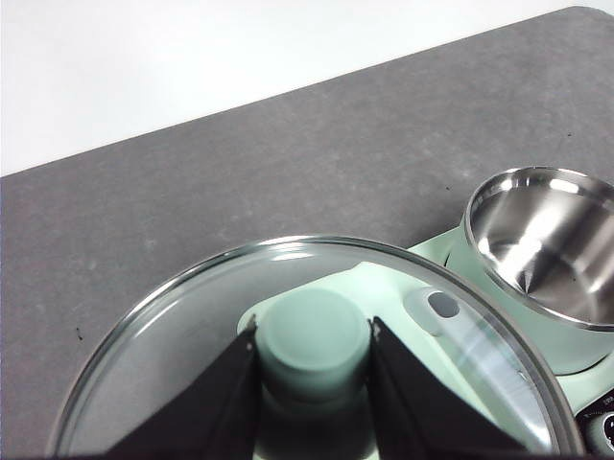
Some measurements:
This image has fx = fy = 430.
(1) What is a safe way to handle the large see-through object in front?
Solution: Grip it firmly by its knob and set it down gently.
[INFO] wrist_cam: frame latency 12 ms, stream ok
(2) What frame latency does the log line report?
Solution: 12 ms
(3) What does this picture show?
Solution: A gripper is at the pale green knob of a clear lid, with a shiny metal container and pale green items on a dark grey surface behind it.
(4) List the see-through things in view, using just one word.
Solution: Lid
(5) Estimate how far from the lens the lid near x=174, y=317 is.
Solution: 16.7cm.
